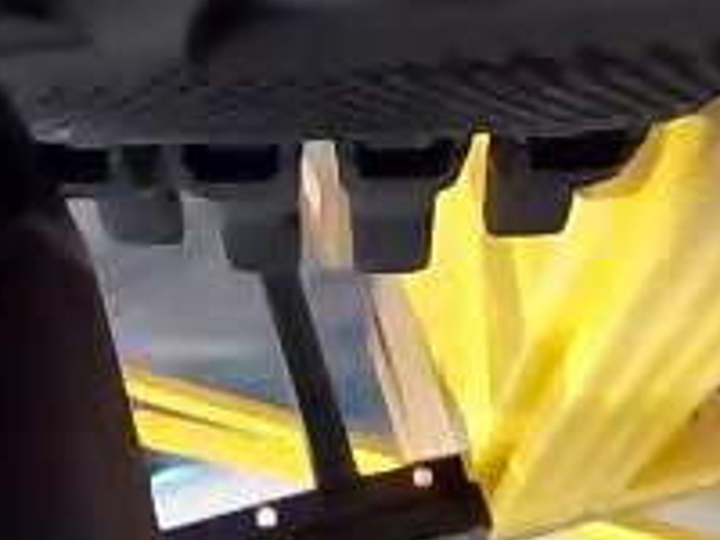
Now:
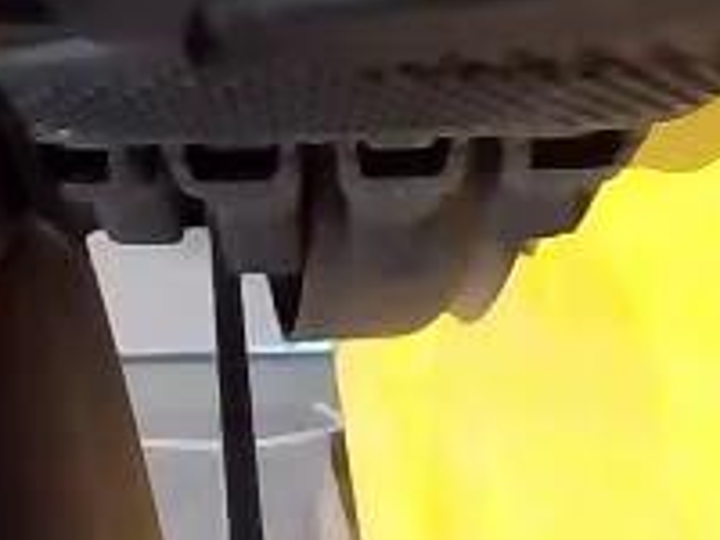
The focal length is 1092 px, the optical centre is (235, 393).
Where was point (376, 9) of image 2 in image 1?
on the gripper
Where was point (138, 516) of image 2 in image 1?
on the gripper
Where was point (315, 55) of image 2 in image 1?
on the gripper
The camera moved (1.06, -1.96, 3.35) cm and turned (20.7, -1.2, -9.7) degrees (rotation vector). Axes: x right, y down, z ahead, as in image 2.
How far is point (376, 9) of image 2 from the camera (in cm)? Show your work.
Same point in image 1: it moves with the camera, so can't triangulate
Estimated depth ≈ 6.2 cm
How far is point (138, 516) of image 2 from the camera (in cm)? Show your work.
Same point in image 1: it moves with the camera, so can't triangulate
Estimated depth ≈ 7.1 cm
